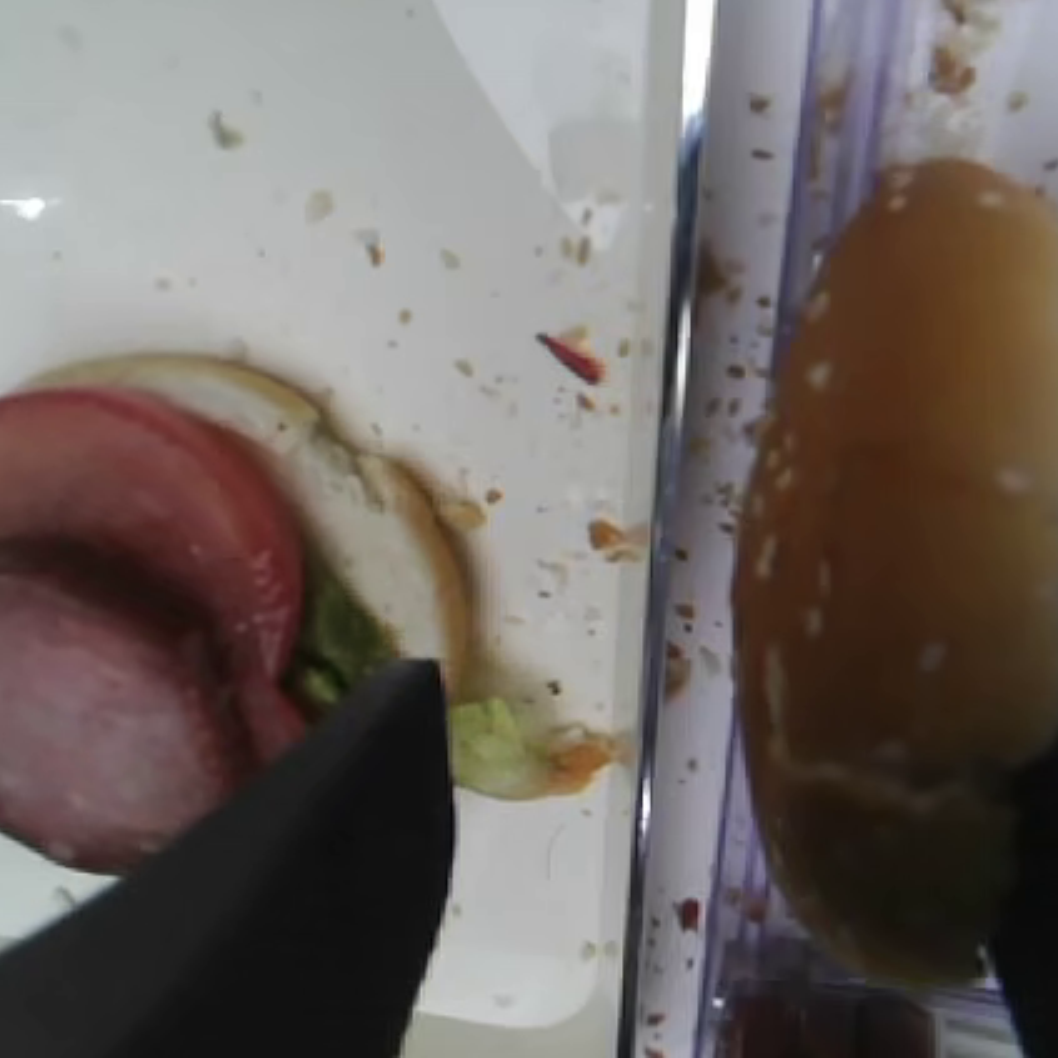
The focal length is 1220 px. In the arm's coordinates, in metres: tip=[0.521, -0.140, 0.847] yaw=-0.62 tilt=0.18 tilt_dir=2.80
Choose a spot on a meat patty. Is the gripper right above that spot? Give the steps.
Meat patty: pixel (63, 684)
Spot straight below the gripper: (791, 441)
Gap right in the image ≈ -0.098 m
Gap up in the image ≈ -0.028 m
Image right, in the arm's axes = (cos(yaw), sin(yaw)) = (cos(-0.62), sin(-0.62)) = (0.814, -0.581)
Image up, in the arm's axes = (-sin(yaw), cos(yaw)) = (0.581, 0.814)
Move = gap right × image right + gap up × image up = -0.098 × (0.814, -0.581) + (-0.028) × (0.581, 0.814) = (-0.096, 0.034) m
Goal = tip + move = (0.521, -0.140) + (-0.096, 0.034) = (0.425, -0.106) m
Length of the move = √((-0.096)² + 0.034²) = 0.102 m
Lined up (within 0.02 m)? 0.102 ≥ 0.02, so no
